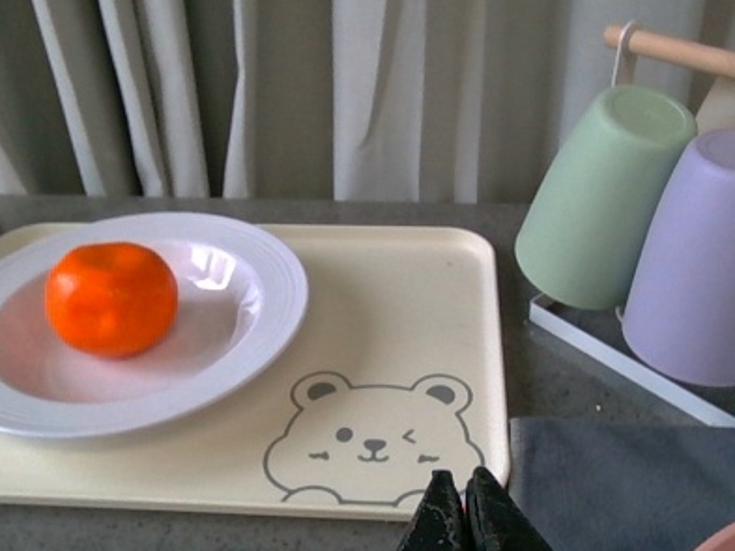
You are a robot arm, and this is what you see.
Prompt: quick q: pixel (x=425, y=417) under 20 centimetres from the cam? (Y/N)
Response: N

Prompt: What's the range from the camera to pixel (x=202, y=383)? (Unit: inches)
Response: The z-distance from the camera to pixel (x=202, y=383) is 15.8 inches.

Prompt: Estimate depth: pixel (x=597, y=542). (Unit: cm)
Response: In camera coordinates, pixel (x=597, y=542) has a depth of 32.3 centimetres.

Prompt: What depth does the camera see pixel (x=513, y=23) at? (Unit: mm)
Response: The range from the camera to pixel (x=513, y=23) is 559 millimetres.

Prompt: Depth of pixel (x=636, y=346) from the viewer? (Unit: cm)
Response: The depth of pixel (x=636, y=346) is 36.6 centimetres.

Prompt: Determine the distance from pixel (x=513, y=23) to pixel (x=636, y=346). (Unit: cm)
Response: Going straight from pixel (x=513, y=23) to pixel (x=636, y=346) covers 29.6 centimetres.

